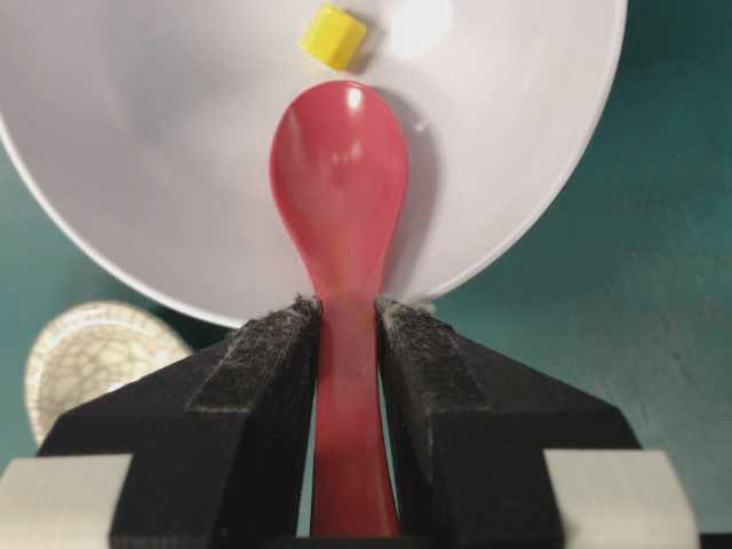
Need the camera-distance difference: the spot at (587, 264) minus the spot at (555, 392).
About 14.1 cm
Need the camera-distance difference: the spot at (540, 292) minus the spot at (195, 268).
About 3.9 cm
Can you tell how far the spot at (679, 37) is from the camera?
About 21.1 cm
How far off is the spot at (187, 188) from whoever took this picture?
About 21.0 cm
